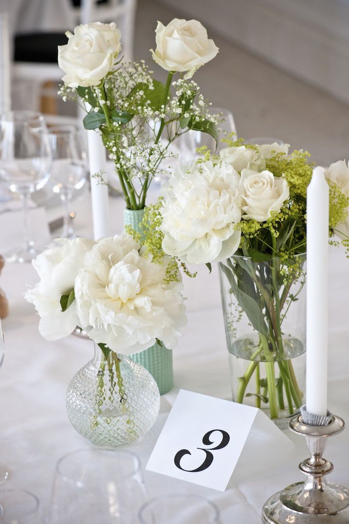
[request] Quick check: width of the white flower bouquet near (138, 97)? Roughly is fine.
[reply] Close to 20 centimetres.
[request] Actual length of the stemmed glass goblet near (67, 167), please. Roughly is fine.
[reply] 18 centimetres end to end.
[request] Can u tell how long the clear glass cylinder vase near (266, 333) is
Roughly is fine.
[reply] 17 centimetres.
[request] How far is the white place card near (206, 438) from where the picture was taken? Roughly is fine.
[reply] Approximately 104 centimetres.
[request] What's the span of the tall white candle near (316, 293) along its longest direction? Roughly is fine.
[reply] It comes to about 21 centimetres.
[request] How wide do my fingers need to spread to hold the clear glass cylinder vase near (266, 333)? Roughly is fine.
[reply] It's about 8 centimetres across.
[request] Guess how far the stemmed glass goblet near (67, 167) is from the lens. Roughly is fine.
[reply] It's 163 centimetres away.
